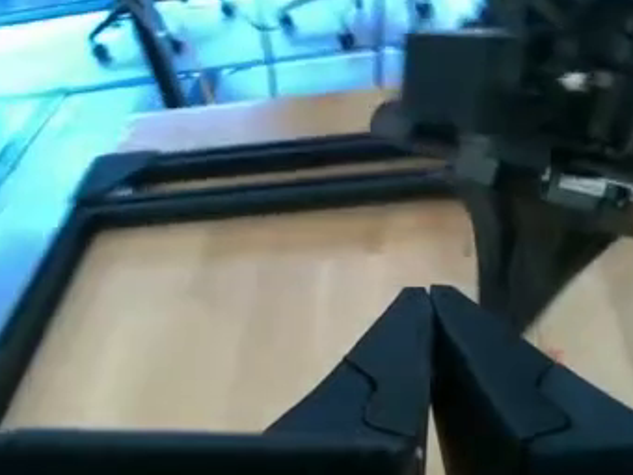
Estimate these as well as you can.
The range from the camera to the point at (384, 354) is 7.7 centimeters.
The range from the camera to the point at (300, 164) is 51.8 centimeters.
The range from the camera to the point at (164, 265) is 47.0 centimeters.
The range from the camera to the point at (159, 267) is 47.0 centimeters.
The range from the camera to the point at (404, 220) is 46.2 centimeters.
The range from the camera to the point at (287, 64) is 227.3 centimeters.
